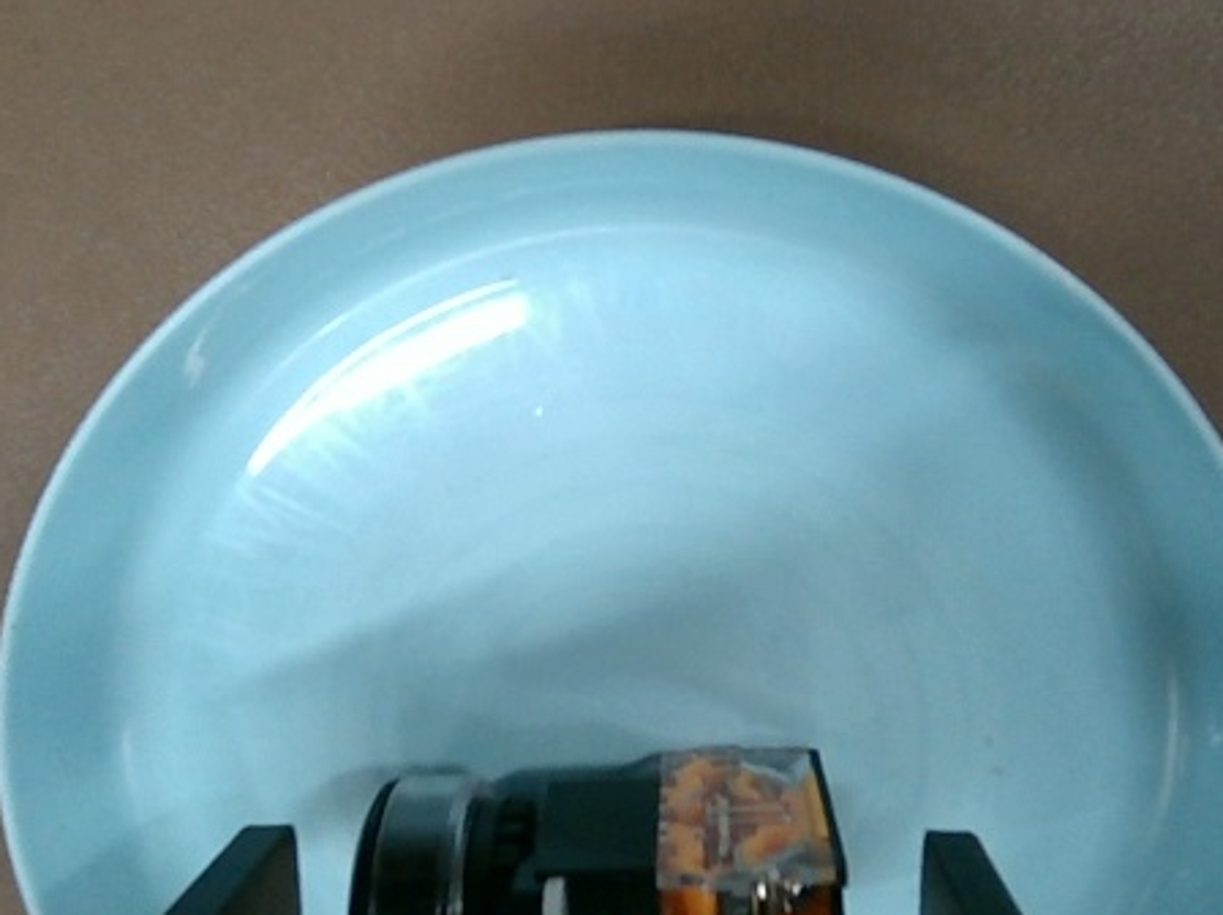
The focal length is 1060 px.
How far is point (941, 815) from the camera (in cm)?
16.6
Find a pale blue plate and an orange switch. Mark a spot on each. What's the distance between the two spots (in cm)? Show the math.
Pale blue plate: pixel (614, 423), depth ≈ 14.9 cm
Orange switch: pixel (603, 910), depth ≈ 13.7 cm
Offset in the image plane ≈ 6.4 cm
Depth offset = 14.9 − 13.7 = 1.2 cm
Distance = √(offset in the image plane² + depth offset²) = √(6.4² + 1.2²) = 6.5 cm
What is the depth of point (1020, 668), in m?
0.159
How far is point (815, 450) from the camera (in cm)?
15.0
